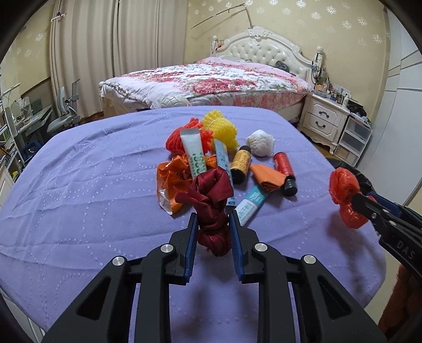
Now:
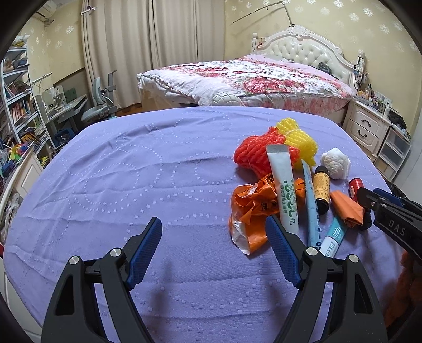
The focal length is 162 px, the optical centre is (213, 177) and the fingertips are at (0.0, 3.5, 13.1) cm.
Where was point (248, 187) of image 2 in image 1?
[168, 162]
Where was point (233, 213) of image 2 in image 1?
[159, 184]
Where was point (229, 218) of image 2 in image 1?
[157, 188]
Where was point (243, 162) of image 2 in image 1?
[173, 148]
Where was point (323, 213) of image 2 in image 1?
[241, 181]
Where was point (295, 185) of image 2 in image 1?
[206, 157]
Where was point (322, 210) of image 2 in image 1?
[239, 179]
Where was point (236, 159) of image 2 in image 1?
[167, 147]
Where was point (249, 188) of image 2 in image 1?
[168, 163]
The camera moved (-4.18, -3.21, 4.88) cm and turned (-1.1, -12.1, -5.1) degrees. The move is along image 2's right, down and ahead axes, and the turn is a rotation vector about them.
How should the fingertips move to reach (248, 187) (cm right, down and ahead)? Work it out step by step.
Same point in image 1: (168, 162)
Lens distortion: small
With the camera's turn undone = (168, 162) rotated by (1.1, 12.1, 5.1) degrees = (205, 157)
Parallax in x = 205 - 248 = -43 px
Pixels from centre = 205 - 213 = -8 px
Depth = (focal length * move right - pixels from centre * move ahead) / parallax = (162 * (-4.18) - (-8) * 4.88) / (-43) = (-677.16 - (-39.04)) / (-43) = -638.12 / (-43) = 14.8 cm
Right of the camera = (x - centre x) * depth / focal length = (248 - 213) * 14.8 / 162 = 3.2 cm
Down from the camera = (y - centre y) * depth / focal length = (187 - 177) * 14.8 / 162 = 0.9 cm
Offset = (right, down, depth) - fingertips = (3.2, 0.9, 14.8) - (0.0, 3.5, 13.1) = (3.2, -2.6, 1.7) cm
Between the fingers? no
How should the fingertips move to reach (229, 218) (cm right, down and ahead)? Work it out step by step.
Same point in image 1: (157, 188)
Lens distortion: too large to triangulate
Depth by eye ≈ 14.5 cm
Right of the camera = (x - centre x) * depth / focal length = (229 - 213) * 14.5 / 162 = 1.4 cm
Down from the camera = (y - centre y) * depth / focal length = (218 - 177) * 14.5 / 162 = 3.7 cm
Offset = (right, down, depth) - fingertips = (1.4, 3.7, 14.5) - (0.0, 3.5, 13.1) = (1.4, 0.2, 1.4) cm
Between the fingers? maybe
